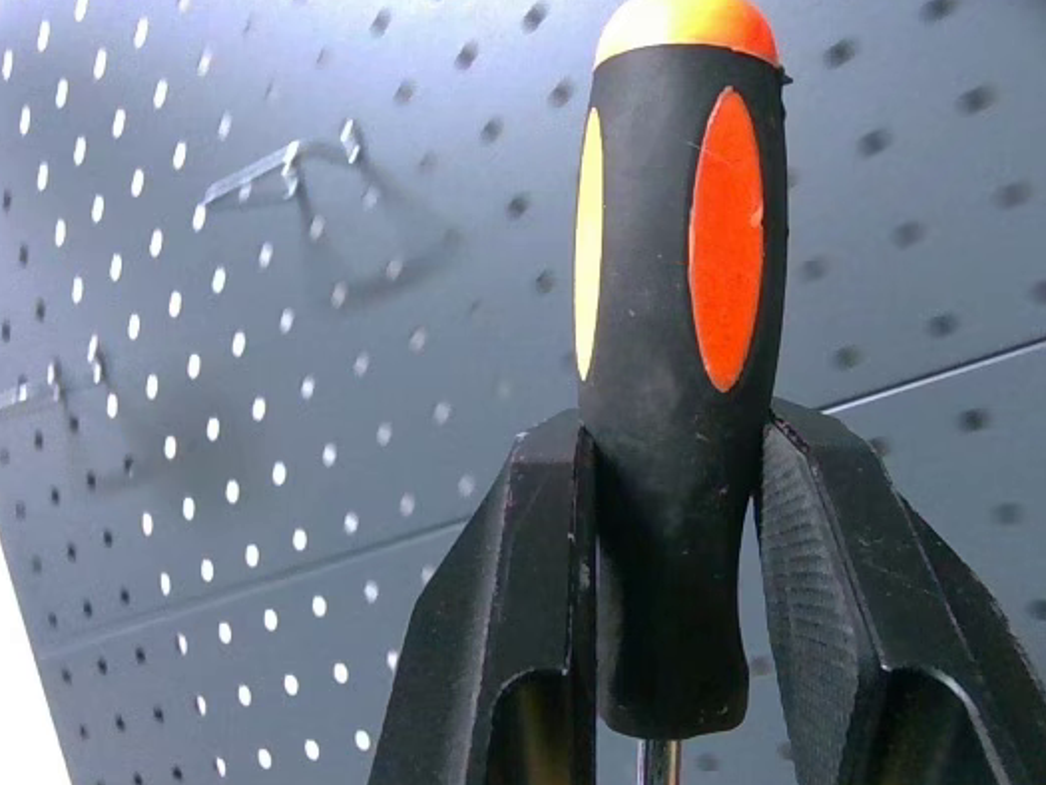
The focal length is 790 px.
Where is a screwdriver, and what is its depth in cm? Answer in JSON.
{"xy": [682, 182], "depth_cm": 8.4}
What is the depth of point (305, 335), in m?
0.27
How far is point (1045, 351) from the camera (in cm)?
19.3
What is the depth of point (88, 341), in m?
0.30
